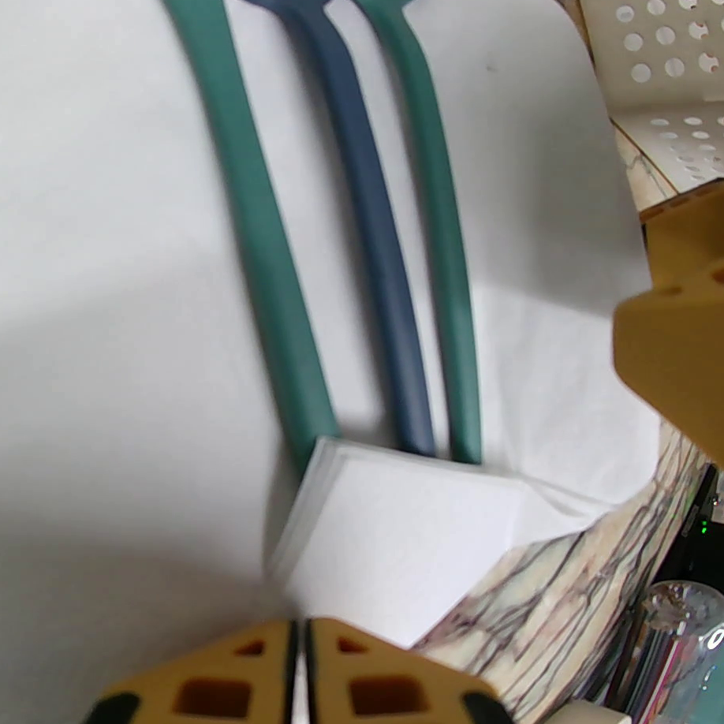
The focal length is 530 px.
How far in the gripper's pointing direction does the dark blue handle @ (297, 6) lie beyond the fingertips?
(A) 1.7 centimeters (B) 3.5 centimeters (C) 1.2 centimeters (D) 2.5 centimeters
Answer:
B
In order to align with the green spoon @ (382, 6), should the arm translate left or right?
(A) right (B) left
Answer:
A
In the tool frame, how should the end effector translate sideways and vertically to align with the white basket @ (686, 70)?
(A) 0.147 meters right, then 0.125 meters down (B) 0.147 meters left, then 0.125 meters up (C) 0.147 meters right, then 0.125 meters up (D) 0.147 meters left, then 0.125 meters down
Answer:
C
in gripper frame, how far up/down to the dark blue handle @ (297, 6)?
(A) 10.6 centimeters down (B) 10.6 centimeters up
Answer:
B
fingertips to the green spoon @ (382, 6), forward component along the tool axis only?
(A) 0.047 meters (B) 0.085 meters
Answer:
A
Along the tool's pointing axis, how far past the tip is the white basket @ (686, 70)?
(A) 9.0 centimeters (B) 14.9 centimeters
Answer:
A
